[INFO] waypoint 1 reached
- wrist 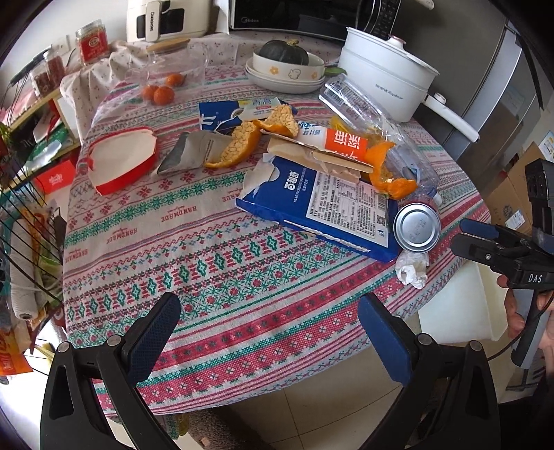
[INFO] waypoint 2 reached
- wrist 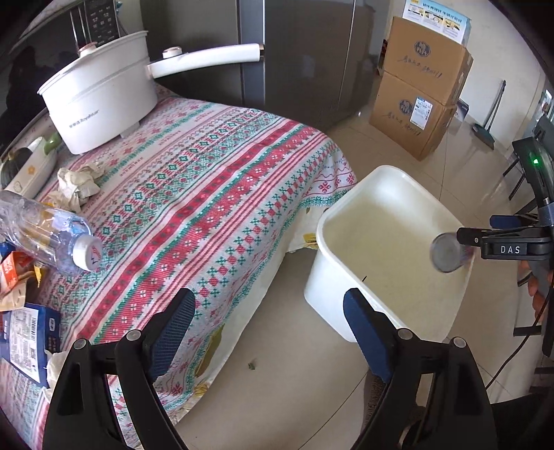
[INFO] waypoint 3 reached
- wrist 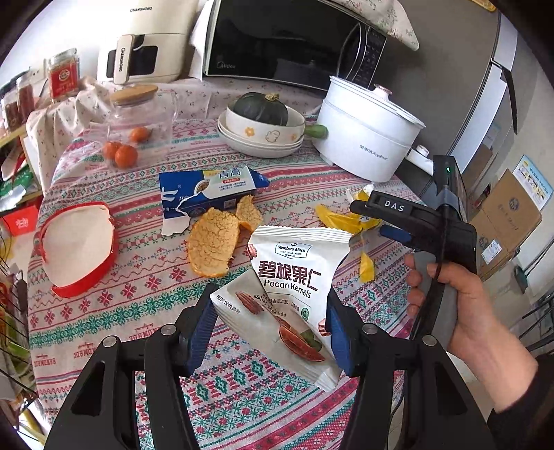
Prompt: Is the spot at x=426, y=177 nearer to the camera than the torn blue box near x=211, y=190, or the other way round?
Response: The torn blue box near x=211, y=190

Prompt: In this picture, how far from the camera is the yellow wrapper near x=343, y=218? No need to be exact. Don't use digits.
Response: Twenty-eight centimetres

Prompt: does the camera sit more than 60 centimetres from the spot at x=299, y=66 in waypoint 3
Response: Nope

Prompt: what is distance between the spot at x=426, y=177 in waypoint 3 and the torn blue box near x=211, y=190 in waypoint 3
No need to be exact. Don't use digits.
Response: Sixty-four centimetres

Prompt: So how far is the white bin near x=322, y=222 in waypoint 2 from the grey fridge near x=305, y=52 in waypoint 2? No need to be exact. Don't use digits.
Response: Forty-four centimetres

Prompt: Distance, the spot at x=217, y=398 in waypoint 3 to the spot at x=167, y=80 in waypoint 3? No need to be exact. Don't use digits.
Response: Sixty centimetres

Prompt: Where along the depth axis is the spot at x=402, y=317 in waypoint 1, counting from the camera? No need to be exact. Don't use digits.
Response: Nineteen centimetres

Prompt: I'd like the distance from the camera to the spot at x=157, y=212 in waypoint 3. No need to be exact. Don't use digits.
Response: Twenty-five centimetres

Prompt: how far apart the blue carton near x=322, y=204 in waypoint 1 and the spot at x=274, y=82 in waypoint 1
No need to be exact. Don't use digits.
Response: Twenty-nine centimetres

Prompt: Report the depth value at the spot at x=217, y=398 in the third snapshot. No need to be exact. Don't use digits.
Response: Thirteen centimetres

